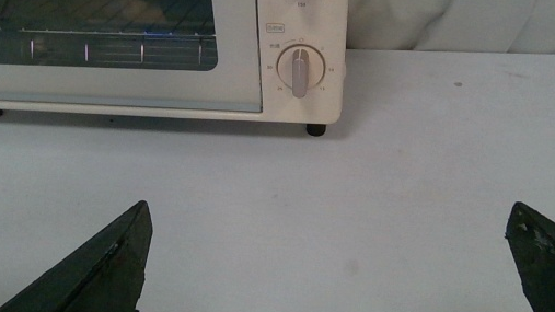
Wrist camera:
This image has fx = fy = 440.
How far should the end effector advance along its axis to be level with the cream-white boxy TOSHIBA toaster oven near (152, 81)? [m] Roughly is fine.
0.24 meters

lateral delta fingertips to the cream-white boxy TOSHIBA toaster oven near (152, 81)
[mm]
117 millimeters to the left

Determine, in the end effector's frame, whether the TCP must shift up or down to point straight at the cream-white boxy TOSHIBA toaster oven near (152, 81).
down

